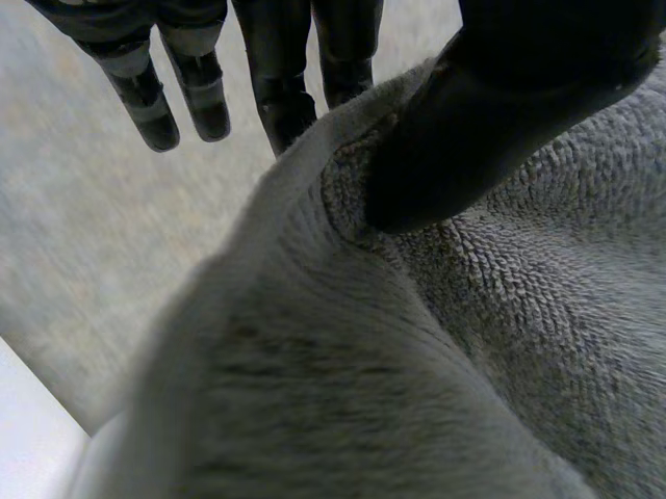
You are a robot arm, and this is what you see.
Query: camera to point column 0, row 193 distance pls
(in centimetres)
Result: About 52.7 cm
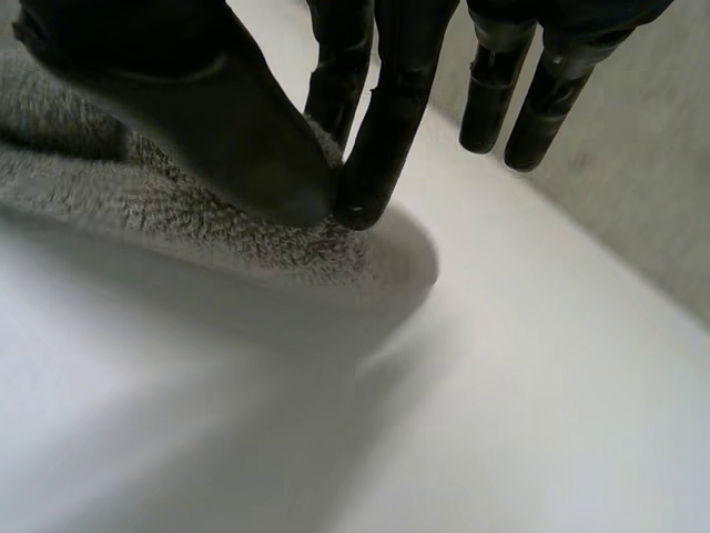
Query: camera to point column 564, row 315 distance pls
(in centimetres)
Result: About 43.2 cm
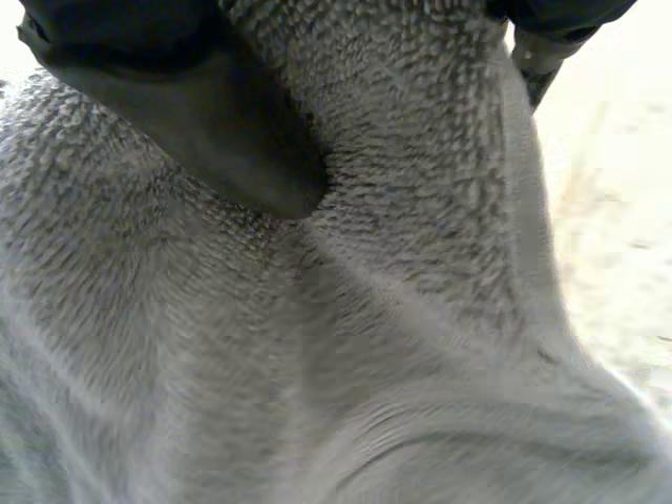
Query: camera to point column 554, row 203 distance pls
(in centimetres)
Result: About 63.2 cm
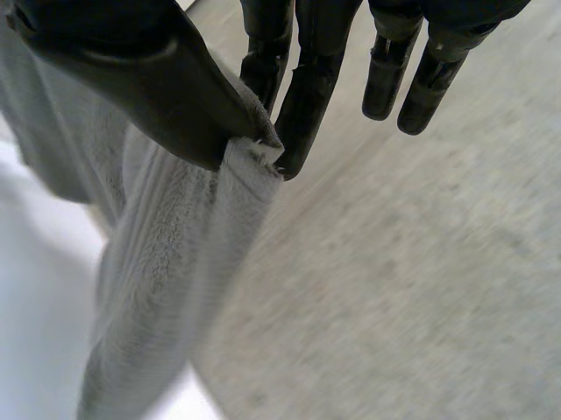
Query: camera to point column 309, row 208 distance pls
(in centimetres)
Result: About 65.5 cm
